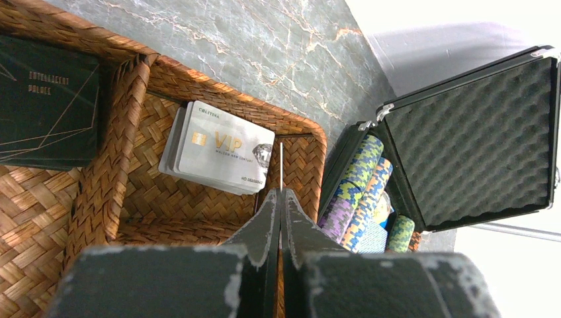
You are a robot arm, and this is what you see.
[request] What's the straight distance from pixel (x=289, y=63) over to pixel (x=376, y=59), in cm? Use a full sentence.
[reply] The 3D distance between pixel (x=289, y=63) and pixel (x=376, y=59) comes to 21.4 centimetres.
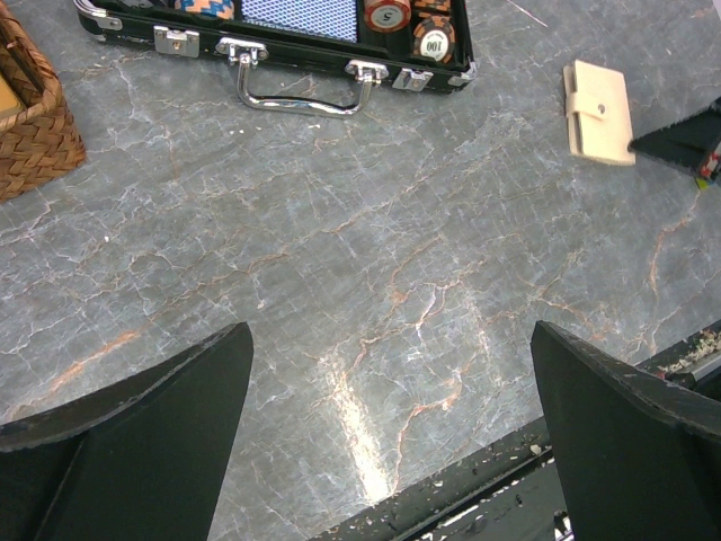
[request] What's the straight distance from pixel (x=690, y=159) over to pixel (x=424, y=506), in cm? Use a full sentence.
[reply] The 3D distance between pixel (x=690, y=159) and pixel (x=424, y=506) comes to 40.7 centimetres.
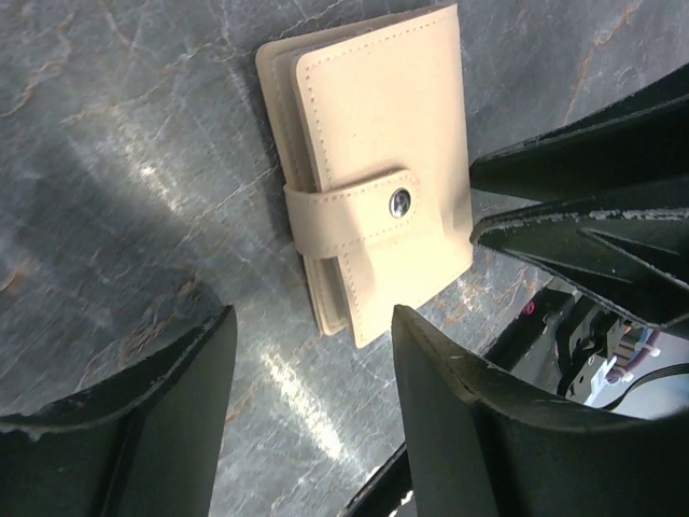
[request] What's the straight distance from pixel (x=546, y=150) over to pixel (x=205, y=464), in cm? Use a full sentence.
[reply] The 3D distance between pixel (x=546, y=150) and pixel (x=205, y=464) comes to 15.8 centimetres.
